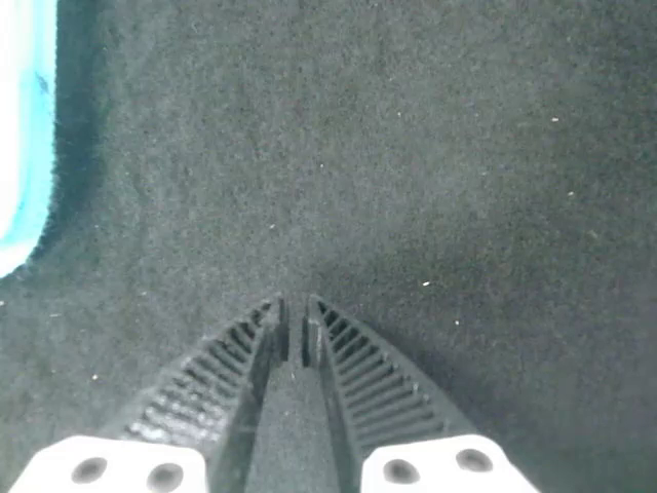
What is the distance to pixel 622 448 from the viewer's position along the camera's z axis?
0.131 m

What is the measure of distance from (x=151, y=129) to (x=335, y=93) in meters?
0.061

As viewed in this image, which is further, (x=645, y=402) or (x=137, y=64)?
(x=137, y=64)

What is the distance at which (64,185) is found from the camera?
0.504 feet

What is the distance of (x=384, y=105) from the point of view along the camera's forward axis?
14.4 centimetres

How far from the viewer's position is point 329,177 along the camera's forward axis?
144mm

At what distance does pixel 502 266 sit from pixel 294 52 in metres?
0.092

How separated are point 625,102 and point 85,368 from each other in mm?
184

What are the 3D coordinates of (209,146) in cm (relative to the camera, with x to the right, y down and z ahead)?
(-3.6, -3.0, 14.9)

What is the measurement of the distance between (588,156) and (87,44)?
0.532ft

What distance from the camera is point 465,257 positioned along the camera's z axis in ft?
0.454

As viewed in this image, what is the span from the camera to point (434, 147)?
14.1 cm

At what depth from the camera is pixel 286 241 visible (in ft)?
0.475

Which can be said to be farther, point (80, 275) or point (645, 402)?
point (80, 275)

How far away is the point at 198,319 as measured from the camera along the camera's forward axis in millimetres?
147

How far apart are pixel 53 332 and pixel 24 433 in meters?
0.035

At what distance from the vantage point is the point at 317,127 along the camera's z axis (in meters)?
0.146

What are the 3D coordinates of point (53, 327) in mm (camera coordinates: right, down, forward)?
(-87, 28, 152)

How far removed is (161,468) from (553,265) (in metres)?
0.115

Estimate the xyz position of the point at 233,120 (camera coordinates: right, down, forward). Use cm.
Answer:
(-2.8, -3.8, 14.9)
